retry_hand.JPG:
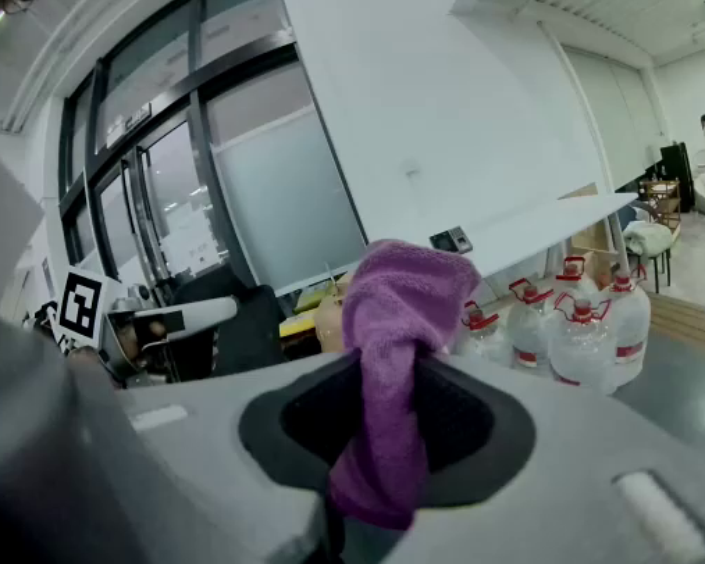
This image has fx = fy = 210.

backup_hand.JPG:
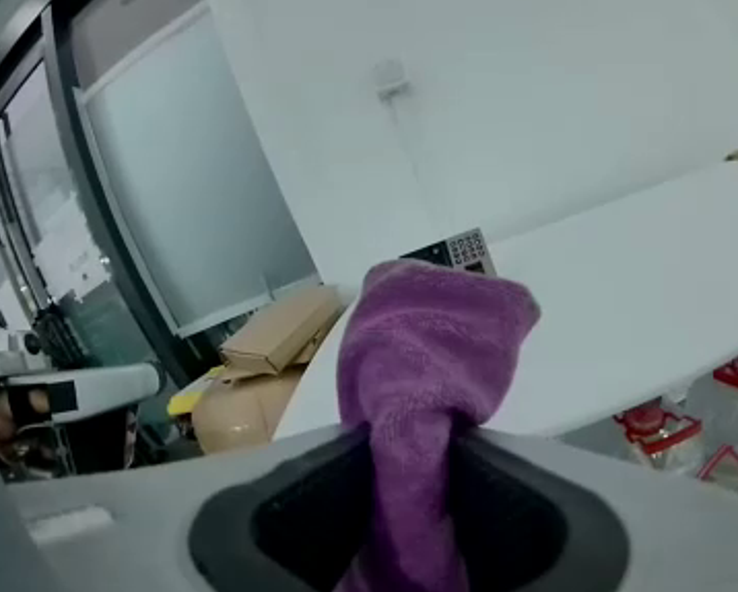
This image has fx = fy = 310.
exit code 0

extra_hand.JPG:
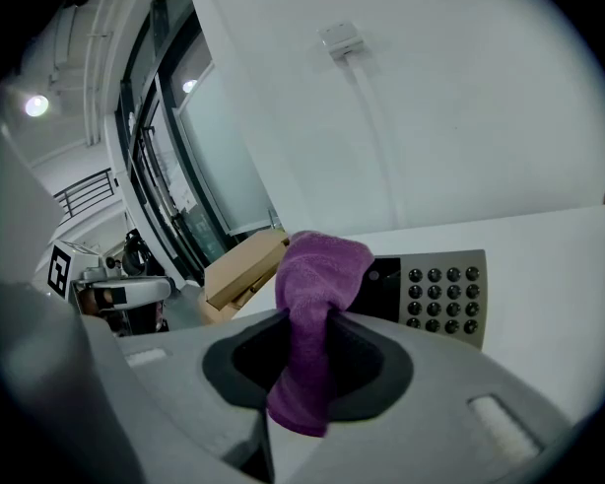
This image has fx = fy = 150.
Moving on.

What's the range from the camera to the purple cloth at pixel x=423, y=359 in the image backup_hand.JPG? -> 4.0 inches or so.
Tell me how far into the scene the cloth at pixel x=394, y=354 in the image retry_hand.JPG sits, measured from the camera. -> Its depth is about 3.8 inches.
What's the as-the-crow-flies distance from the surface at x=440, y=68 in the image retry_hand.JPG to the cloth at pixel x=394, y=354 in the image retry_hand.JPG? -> Roughly 67.3 inches.
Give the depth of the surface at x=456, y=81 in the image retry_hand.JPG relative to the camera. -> About 35.1 inches.
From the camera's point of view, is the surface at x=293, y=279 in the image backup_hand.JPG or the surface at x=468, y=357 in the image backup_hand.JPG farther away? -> The surface at x=293, y=279 in the image backup_hand.JPG, I'd say.
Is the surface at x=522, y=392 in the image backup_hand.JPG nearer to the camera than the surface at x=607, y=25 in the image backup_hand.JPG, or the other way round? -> Closer: the surface at x=522, y=392 in the image backup_hand.JPG
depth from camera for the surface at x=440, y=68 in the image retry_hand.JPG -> Close to 34.5 inches.
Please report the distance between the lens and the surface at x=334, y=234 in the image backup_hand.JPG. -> That's 33.2 inches.
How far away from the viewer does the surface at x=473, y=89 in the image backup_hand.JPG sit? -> I'd estimate 26.9 inches.
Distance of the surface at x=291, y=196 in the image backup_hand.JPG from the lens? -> I'd say 32.0 inches.
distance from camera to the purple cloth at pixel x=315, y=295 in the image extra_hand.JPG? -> I'd say 3.7 inches.
